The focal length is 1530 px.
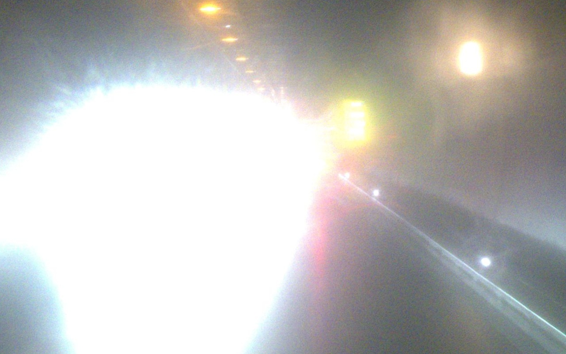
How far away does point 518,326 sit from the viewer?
1287cm

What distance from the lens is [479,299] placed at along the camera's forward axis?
1510 cm

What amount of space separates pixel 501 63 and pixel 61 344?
15944 mm

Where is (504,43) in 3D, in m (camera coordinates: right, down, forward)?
(3.79, -2.28, 26.08)

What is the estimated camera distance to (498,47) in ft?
85.3

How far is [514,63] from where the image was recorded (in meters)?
25.9

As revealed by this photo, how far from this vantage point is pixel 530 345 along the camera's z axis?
11.6 meters

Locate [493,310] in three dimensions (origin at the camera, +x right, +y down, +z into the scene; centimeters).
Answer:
(192, 121, 1391)

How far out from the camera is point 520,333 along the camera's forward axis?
12.5 m

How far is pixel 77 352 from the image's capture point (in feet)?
36.2

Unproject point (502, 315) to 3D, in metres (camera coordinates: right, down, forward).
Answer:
(2.02, 1.26, 13.99)

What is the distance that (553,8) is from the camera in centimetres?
2103

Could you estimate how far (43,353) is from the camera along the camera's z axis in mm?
10946
